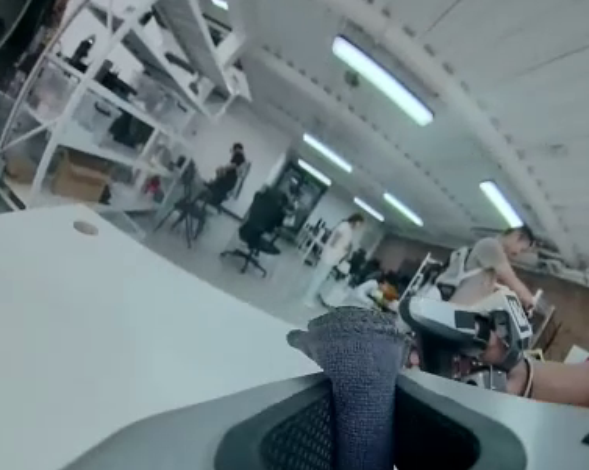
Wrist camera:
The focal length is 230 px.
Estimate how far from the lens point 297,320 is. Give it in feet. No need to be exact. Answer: 10 feet
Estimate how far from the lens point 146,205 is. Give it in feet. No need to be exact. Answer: 10 feet
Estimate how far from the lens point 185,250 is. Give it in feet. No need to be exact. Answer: 10 feet
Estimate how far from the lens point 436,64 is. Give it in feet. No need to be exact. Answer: 6 feet
